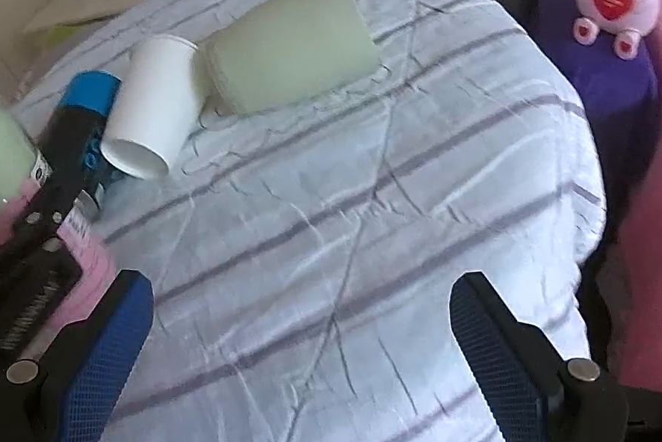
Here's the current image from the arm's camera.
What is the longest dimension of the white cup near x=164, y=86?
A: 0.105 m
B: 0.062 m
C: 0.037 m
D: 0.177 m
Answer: A
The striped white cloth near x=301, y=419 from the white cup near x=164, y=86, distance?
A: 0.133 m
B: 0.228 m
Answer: B
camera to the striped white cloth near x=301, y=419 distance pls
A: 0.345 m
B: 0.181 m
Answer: B
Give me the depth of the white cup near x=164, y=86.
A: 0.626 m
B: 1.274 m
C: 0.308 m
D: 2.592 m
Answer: C
